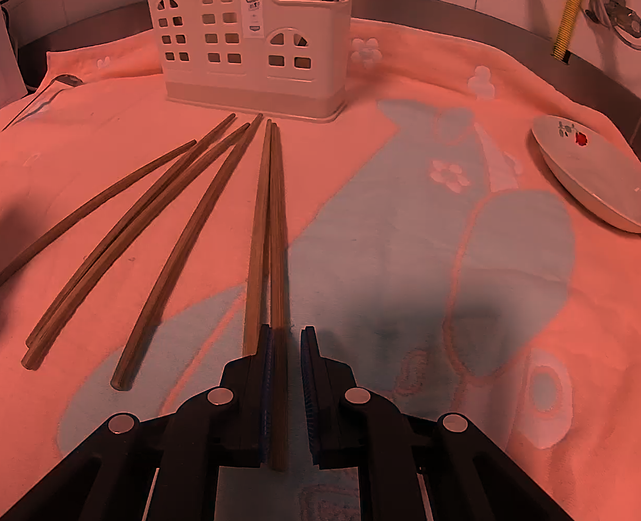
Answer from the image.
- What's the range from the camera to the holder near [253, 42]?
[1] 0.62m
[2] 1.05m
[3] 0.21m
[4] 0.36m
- 3
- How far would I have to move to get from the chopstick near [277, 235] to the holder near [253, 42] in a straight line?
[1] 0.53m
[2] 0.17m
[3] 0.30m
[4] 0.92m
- 2
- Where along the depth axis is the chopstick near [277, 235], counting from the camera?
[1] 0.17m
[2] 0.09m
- 1
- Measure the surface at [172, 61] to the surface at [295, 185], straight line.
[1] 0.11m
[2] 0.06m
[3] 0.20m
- 3
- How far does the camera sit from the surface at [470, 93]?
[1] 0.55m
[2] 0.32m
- 2
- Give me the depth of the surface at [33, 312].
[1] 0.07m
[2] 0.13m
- 2
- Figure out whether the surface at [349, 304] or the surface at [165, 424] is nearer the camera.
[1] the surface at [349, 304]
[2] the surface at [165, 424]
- 2
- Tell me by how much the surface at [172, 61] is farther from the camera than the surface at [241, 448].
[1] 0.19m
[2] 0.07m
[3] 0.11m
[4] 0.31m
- 1
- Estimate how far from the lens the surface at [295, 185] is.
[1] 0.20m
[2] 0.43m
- 1
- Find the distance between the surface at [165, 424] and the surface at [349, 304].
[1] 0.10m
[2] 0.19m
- 1
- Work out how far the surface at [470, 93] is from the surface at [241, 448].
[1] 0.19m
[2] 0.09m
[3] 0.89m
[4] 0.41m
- 4
